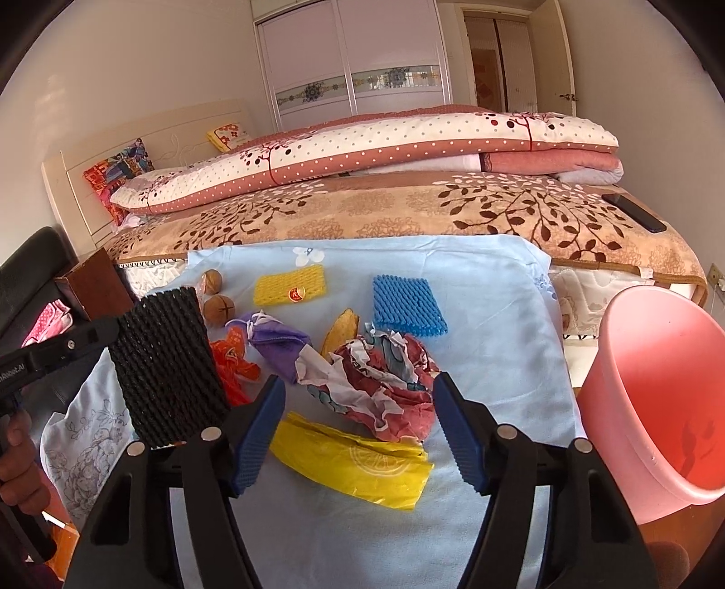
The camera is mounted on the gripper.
camera to the spot at 197,97 distance pls
Measure in metres. No need to be exact. Just the number.
1.33
I'm wondering how far the spot at 338,402 is from the spot at 527,119. Measure in metres. No need to be exact. Just the number.
0.62
Give the depth of the spot at 480,156 relative to the camera. Measure in metres. No need to be exact. Just the number.
0.50
